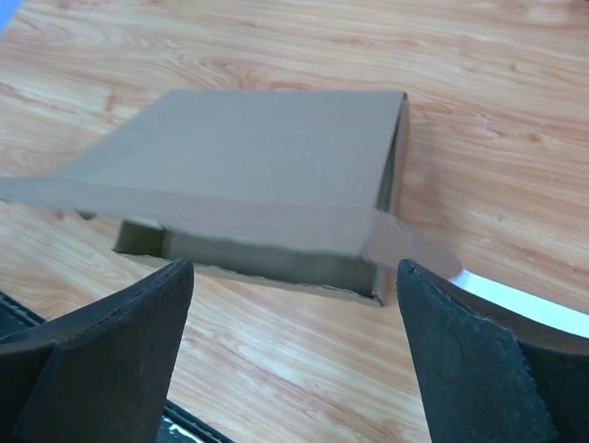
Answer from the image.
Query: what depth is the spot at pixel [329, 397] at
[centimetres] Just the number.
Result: 34.0
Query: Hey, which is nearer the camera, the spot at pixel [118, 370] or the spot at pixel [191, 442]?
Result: spot at pixel [118, 370]
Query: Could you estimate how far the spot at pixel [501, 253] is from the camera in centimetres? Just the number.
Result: 33.7
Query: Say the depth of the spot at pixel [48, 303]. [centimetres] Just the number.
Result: 45.4
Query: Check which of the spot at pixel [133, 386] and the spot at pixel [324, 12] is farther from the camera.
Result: spot at pixel [324, 12]
